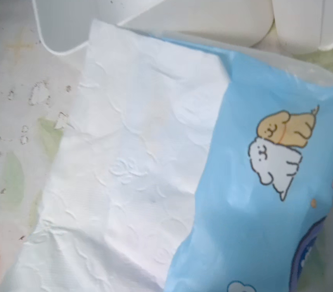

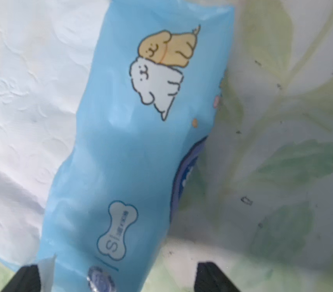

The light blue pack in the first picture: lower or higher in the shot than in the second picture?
lower

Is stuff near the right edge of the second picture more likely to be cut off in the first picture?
yes

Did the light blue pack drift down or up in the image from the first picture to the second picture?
up

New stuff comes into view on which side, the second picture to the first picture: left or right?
left

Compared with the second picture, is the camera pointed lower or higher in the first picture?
higher

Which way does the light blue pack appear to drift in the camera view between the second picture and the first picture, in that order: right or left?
right

